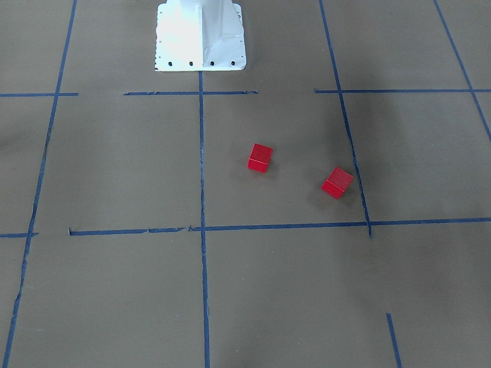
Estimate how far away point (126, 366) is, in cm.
71.3
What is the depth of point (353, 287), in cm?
79.5
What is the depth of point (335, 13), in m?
1.146
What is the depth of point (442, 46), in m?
1.119
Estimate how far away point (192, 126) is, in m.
0.955
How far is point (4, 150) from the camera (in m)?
0.895
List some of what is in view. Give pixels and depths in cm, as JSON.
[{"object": "red block", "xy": [260, 158], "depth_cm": 86.3}, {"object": "white central pedestal column", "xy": [191, 35], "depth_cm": 99.6}]
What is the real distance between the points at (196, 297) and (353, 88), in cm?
72.9
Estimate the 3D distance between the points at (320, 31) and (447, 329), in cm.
89.4
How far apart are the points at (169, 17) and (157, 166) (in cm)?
44.0
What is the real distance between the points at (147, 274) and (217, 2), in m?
0.718
